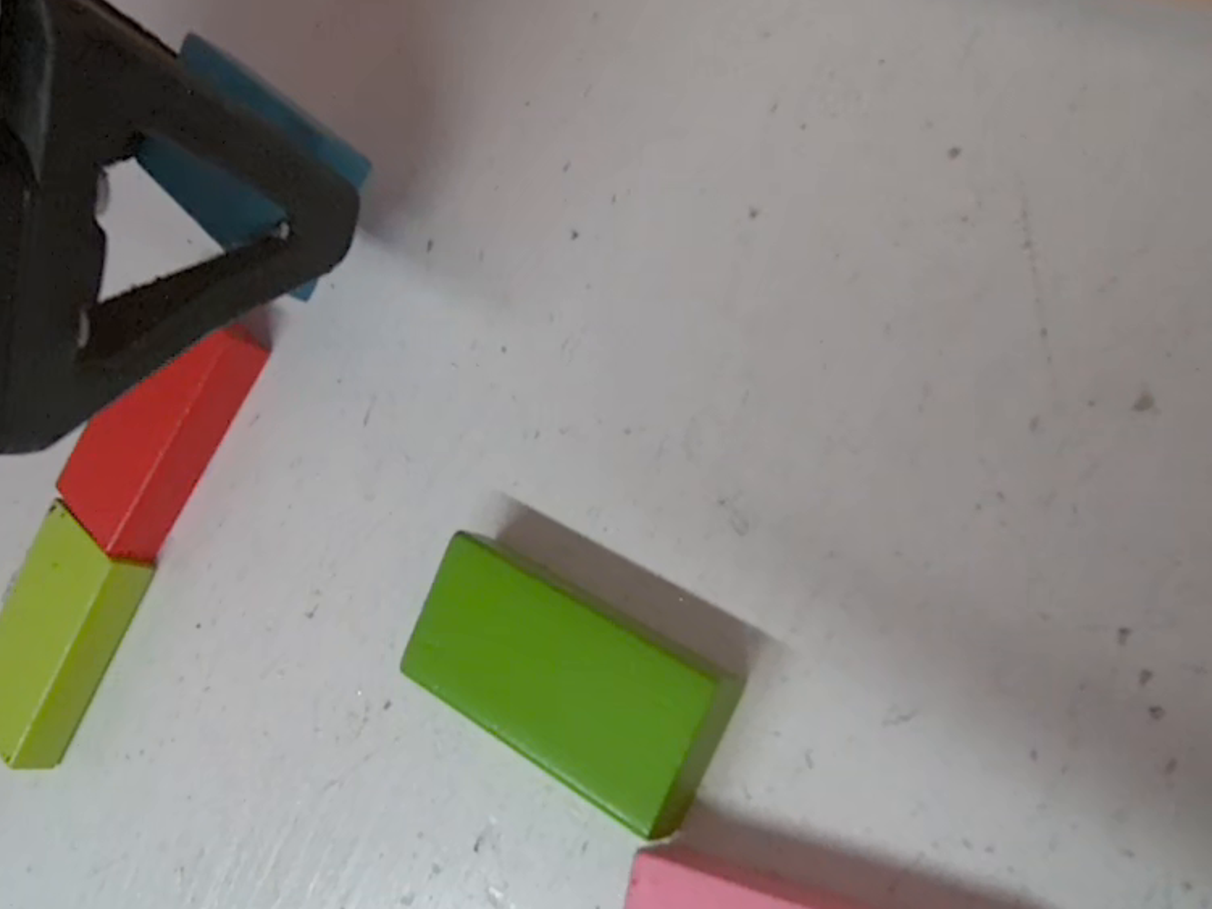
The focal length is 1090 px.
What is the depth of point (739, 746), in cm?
19.5
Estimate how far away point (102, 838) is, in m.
0.28
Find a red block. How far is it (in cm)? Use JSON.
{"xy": [149, 444], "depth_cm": 26.3}
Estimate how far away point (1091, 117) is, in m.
0.17
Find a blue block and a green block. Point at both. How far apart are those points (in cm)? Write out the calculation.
Blue block: at (236, 215), depth ≈ 21.4 cm
Green block: at (547, 672), depth ≈ 20.0 cm
Gap across the image ≈ 10.3 cm
Depth gap = 21.4 − 20.0 = 1.4 cm
Total distance = √(gap across the image² + depth gap²) = √(10.3² + 1.4²) = 10.4 cm
